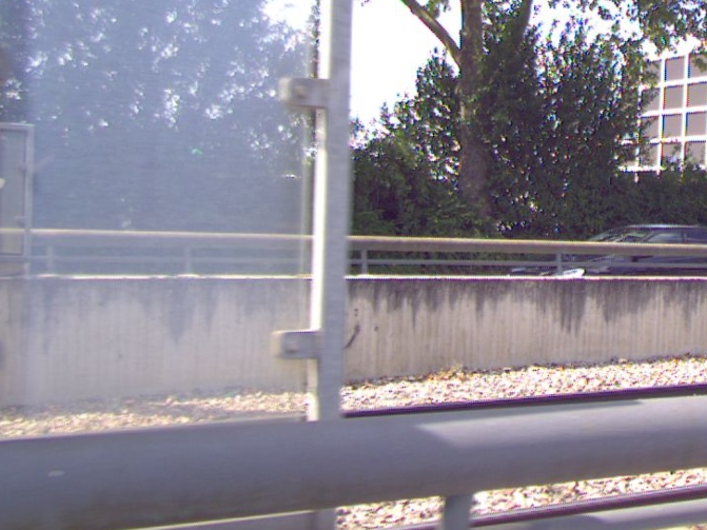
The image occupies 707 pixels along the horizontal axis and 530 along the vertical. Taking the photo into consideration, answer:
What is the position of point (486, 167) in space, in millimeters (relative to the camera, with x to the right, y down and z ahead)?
(2965, -2082, 22881)

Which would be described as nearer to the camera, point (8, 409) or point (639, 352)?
point (8, 409)

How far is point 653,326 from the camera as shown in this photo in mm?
12187

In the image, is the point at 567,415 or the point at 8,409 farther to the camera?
the point at 8,409

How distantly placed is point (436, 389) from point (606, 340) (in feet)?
9.58

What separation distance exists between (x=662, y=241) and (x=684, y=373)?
83.6 inches

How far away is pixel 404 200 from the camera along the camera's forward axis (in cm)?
2222

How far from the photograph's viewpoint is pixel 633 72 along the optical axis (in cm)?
2323

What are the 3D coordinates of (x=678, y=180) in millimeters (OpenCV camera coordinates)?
(7957, -1978, 24556)

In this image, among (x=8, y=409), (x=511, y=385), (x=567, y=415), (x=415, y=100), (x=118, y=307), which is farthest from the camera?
(x=415, y=100)

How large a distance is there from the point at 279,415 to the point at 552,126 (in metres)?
16.6

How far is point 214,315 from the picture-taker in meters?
1.93

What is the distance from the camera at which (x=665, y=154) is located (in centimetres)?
2499

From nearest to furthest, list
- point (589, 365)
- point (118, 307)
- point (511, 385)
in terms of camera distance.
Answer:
1. point (118, 307)
2. point (511, 385)
3. point (589, 365)

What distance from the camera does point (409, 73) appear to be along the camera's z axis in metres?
23.5

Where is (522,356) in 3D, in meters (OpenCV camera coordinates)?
(1.90, 0.99, 11.46)

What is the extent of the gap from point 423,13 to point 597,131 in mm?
4685

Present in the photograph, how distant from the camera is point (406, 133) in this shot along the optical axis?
905 inches

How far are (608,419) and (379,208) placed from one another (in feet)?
52.2

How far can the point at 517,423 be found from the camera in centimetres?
878

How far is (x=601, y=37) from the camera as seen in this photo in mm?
22827

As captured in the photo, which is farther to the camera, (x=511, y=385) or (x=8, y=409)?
(x=511, y=385)

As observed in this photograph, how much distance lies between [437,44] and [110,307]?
23.5 m
